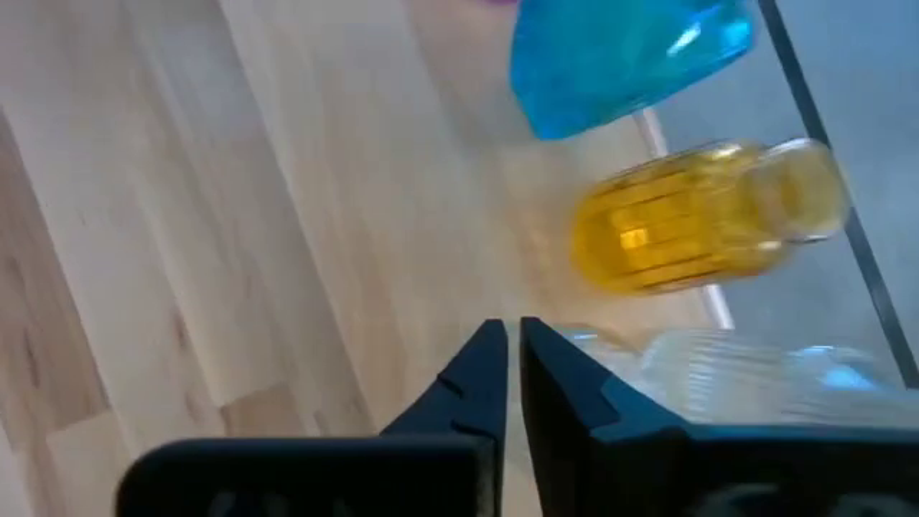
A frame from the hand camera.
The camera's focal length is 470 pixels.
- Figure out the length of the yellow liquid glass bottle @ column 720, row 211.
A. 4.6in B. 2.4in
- A
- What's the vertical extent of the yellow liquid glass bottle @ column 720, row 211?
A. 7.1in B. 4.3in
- B
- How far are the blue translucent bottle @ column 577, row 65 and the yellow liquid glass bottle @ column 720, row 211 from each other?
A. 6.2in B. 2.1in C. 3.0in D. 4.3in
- C
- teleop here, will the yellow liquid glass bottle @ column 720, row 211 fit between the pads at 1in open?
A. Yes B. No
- B
